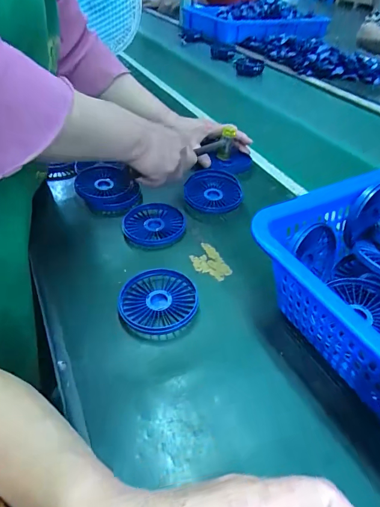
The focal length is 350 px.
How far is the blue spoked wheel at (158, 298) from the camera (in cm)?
40.3
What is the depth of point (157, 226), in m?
0.51
